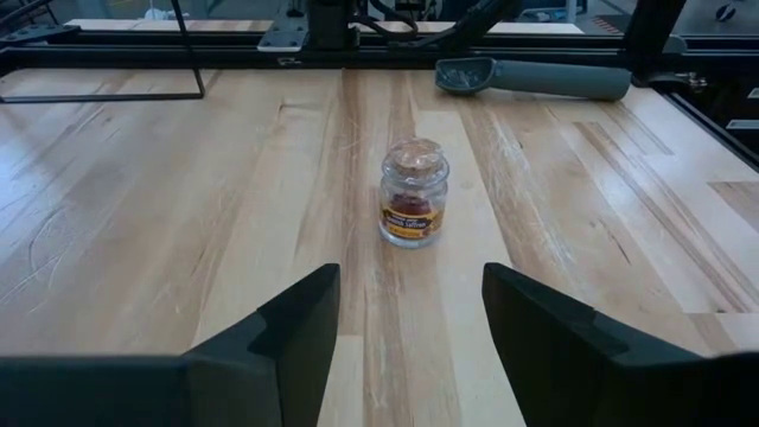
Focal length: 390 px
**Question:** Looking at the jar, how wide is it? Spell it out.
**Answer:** Four centimetres.

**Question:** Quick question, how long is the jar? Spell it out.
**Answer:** Seven centimetres.

